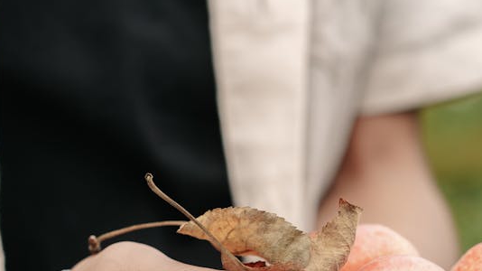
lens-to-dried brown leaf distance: 576 millimeters.
